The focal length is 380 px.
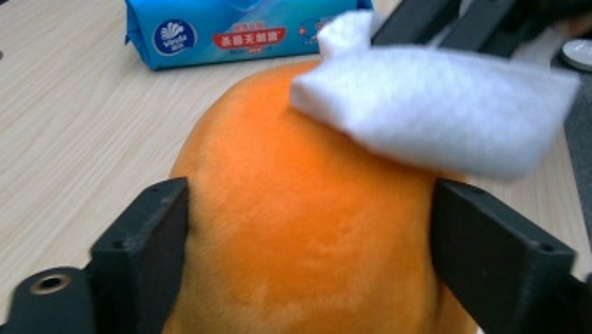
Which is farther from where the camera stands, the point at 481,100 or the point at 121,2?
the point at 121,2

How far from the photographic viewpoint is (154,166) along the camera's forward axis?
25.3cm

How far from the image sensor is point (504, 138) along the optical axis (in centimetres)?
7.9

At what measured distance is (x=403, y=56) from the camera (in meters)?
0.08

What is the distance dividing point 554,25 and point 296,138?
2.97 inches

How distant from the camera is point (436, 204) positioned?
90 mm

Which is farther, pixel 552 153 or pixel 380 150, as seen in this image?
pixel 552 153

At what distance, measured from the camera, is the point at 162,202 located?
76 mm

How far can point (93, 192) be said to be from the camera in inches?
9.39

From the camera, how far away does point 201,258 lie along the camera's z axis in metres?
0.08

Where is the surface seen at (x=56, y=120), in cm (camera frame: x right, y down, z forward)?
(-19.1, -3.7, 29.0)

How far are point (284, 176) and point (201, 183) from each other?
2.0cm

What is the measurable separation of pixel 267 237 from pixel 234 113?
33 millimetres

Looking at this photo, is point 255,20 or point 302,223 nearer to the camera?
point 302,223

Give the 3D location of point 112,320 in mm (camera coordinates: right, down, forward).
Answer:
(-32, 27, 63)

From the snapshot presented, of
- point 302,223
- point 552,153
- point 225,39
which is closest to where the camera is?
point 302,223

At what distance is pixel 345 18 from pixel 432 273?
2.99 inches

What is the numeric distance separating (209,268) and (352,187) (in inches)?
1.40

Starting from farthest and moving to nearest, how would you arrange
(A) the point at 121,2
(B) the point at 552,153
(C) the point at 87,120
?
(A) the point at 121,2 → (C) the point at 87,120 → (B) the point at 552,153

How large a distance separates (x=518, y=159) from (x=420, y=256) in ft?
0.10

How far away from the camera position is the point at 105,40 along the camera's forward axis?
372 millimetres

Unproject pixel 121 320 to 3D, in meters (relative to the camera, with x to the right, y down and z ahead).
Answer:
(-0.031, 0.027, 0.063)

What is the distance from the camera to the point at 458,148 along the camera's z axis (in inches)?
3.19
